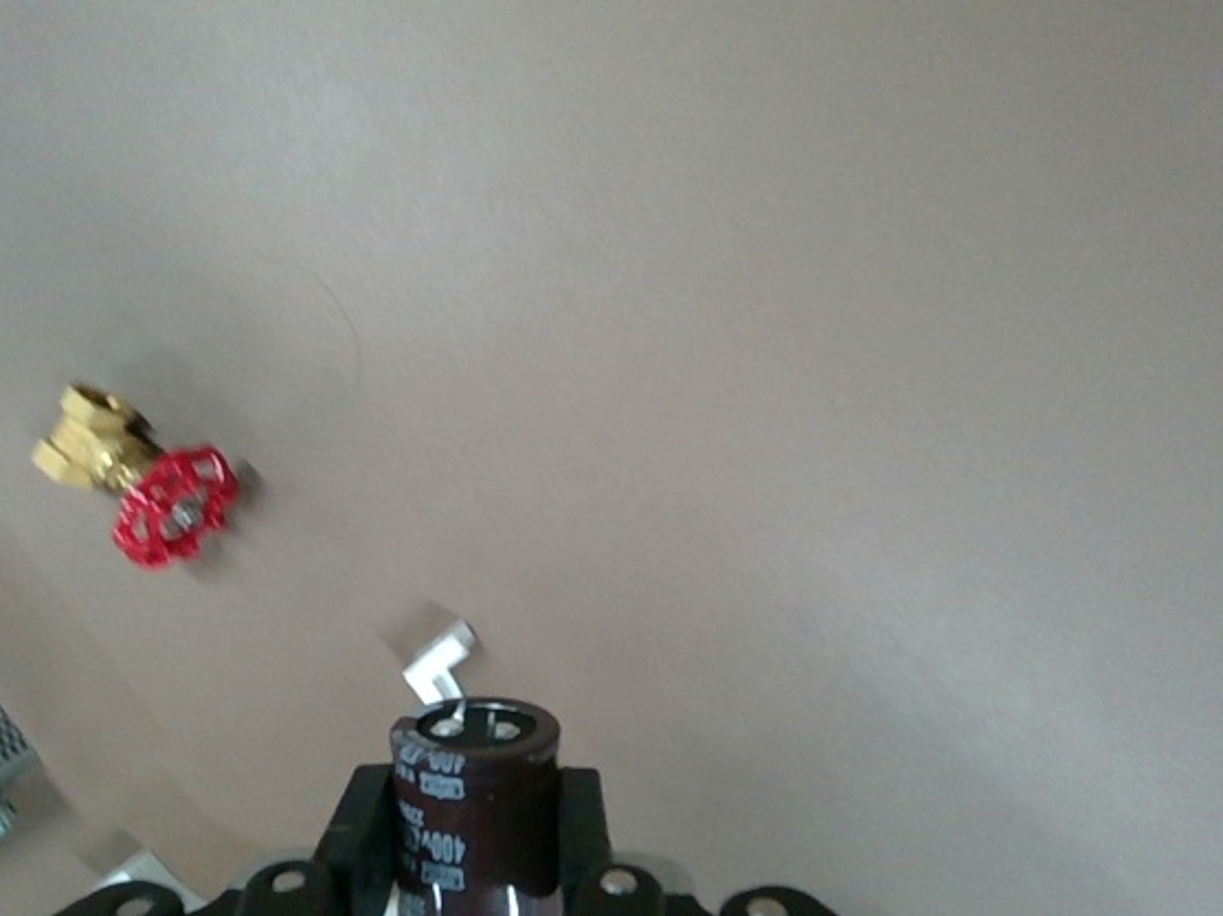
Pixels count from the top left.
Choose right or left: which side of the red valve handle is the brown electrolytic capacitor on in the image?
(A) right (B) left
(A) right
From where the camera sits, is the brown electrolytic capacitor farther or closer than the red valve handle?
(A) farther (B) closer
(B) closer
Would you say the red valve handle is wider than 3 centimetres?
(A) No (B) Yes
(B) Yes
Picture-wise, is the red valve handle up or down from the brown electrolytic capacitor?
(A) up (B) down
(A) up
